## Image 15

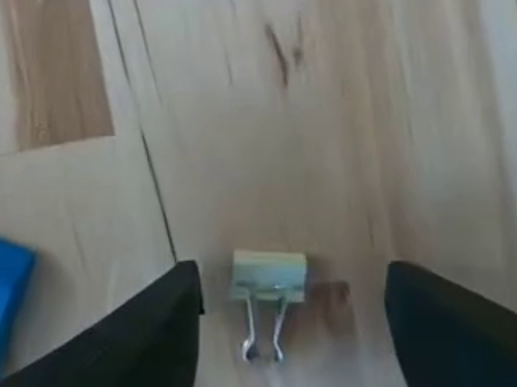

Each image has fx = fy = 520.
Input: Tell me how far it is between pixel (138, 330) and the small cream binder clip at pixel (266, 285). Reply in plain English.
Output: Straight-line distance, pixel (138, 330) to the small cream binder clip at pixel (266, 285): 1.7 inches.
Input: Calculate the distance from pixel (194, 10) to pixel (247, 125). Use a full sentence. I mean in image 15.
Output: The direct distance between pixel (194, 10) and pixel (247, 125) works out to 1.0 inches.
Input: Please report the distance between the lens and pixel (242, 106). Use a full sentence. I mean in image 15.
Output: The camera sees pixel (242, 106) at a depth of 4.3 inches.
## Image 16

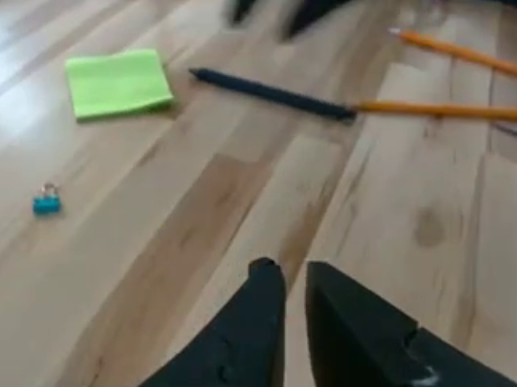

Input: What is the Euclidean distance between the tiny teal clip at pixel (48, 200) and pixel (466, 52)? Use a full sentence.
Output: The estimated distance from pixel (466, 52) to the tiny teal clip at pixel (48, 200) is 15.9 inches.
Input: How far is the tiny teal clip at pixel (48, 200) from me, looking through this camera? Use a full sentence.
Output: The camera sees the tiny teal clip at pixel (48, 200) at a depth of 12.6 inches.
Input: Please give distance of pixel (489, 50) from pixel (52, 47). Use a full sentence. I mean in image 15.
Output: Pixel (489, 50) and pixel (52, 47) sit about 3.6 inches from each other.
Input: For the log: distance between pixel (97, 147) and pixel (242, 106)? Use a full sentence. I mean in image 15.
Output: The distance separating pixel (97, 147) and pixel (242, 106) is roughly 1.2 inches.
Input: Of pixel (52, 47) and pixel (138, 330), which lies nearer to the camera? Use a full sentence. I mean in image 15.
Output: Between pixel (52, 47) and pixel (138, 330), the lens is nearest to pixel (138, 330).
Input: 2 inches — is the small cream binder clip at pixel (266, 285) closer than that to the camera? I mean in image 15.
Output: nope
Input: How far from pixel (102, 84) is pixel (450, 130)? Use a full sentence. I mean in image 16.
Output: A string stretched from pixel (450, 130) to pixel (102, 84) would measure 11.1 inches.
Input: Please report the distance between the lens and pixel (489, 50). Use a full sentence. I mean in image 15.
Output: The image puts pixel (489, 50) at a depth of 4.3 inches.
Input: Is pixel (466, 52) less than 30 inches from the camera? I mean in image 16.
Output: yep
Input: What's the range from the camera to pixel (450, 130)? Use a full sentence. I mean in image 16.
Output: The image puts pixel (450, 130) at a depth of 16.3 inches.
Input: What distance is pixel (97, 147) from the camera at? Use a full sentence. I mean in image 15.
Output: Measured from the camera, pixel (97, 147) is 4.3 inches away.
